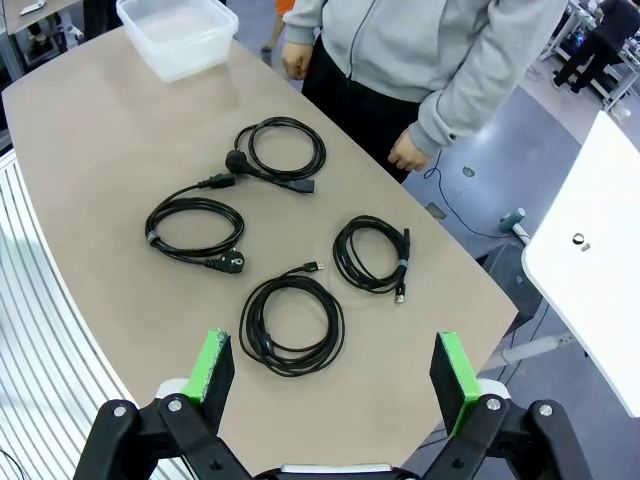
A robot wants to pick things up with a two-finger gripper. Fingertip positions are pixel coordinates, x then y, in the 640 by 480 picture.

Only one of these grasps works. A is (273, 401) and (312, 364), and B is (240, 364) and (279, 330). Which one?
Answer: B

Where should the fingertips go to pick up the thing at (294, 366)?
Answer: [[240, 296], [271, 314]]

